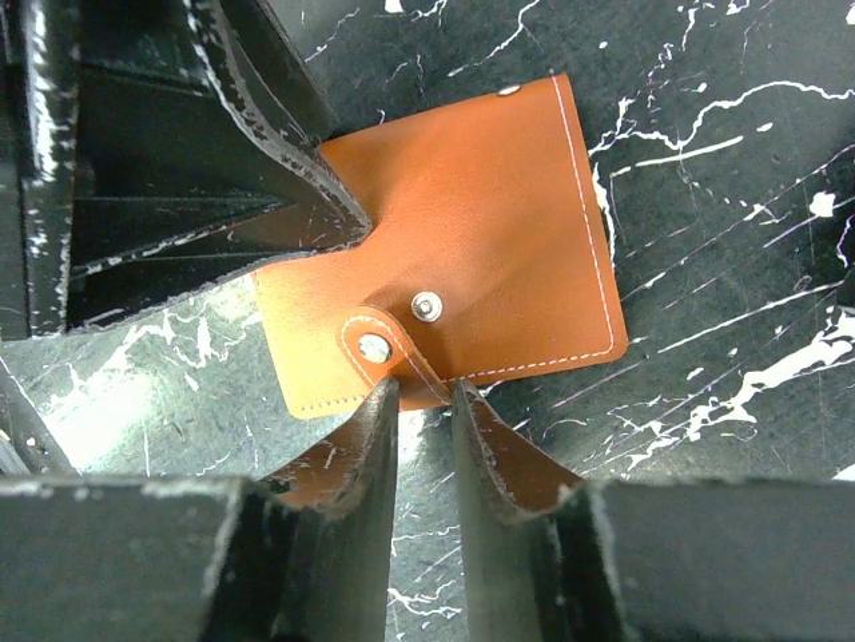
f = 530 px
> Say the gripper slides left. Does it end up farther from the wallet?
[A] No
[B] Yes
[B] Yes
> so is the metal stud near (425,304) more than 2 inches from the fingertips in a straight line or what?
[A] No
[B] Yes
[A] No
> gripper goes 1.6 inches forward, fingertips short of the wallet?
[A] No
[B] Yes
[A] No
